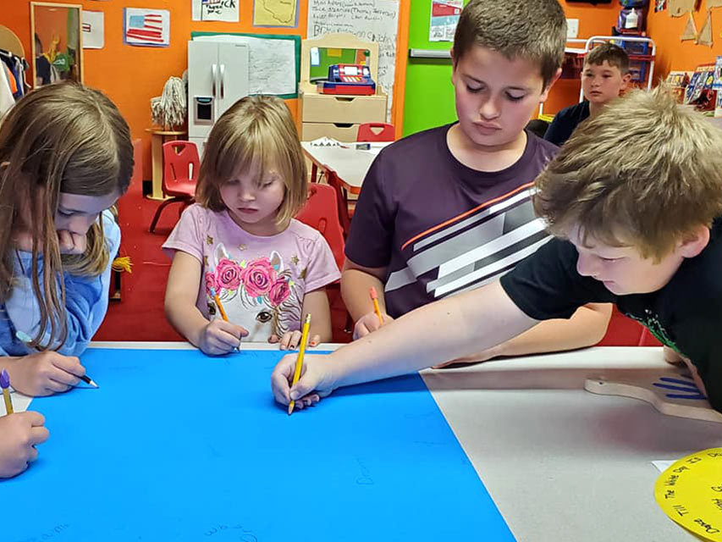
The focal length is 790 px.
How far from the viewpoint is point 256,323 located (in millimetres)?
1600

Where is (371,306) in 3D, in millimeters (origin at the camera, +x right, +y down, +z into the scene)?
(18, 64, 1403)

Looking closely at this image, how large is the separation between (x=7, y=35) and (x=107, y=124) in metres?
4.13

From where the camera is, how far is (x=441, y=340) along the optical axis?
1058 mm

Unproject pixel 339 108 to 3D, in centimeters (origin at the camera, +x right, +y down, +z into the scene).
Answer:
(-15, -113, 551)

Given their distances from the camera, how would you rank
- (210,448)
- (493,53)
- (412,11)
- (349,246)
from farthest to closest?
(412,11), (349,246), (493,53), (210,448)

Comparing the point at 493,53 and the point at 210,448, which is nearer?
the point at 210,448

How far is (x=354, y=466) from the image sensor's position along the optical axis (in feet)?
2.72

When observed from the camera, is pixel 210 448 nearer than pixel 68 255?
Yes

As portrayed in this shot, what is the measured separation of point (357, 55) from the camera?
19.4 ft

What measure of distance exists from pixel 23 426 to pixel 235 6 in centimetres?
542

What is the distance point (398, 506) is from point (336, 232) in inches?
62.3

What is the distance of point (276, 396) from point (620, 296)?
0.45 meters

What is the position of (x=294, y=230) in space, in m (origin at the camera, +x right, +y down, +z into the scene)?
(-0.14, -0.08, 1.65)

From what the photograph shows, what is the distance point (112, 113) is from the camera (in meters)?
1.15

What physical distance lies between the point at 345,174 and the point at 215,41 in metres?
3.06

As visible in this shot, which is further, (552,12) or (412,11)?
(412,11)

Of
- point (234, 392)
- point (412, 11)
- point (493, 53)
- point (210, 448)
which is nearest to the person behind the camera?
point (210, 448)

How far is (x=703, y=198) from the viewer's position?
2.68ft

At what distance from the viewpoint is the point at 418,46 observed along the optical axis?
20.1 feet

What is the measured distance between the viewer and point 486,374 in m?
1.12

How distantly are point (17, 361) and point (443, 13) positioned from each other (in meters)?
5.55

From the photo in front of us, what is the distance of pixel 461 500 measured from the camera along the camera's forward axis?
0.78m
